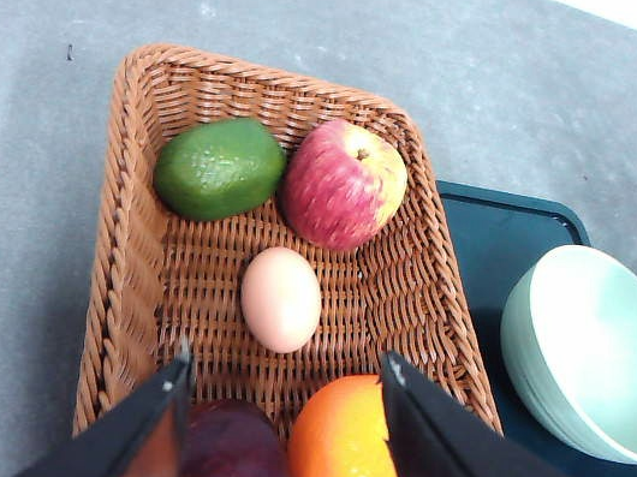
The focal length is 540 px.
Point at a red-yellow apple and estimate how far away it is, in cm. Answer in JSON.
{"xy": [343, 183], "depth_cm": 29.9}
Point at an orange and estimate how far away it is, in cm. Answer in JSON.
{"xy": [351, 463], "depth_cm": 23.1}
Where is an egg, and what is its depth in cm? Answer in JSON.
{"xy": [280, 297], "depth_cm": 28.2}
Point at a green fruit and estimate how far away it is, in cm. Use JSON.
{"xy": [219, 167], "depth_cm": 29.1}
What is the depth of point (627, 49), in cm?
70.8
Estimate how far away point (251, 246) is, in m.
0.335
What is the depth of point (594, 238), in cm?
48.1
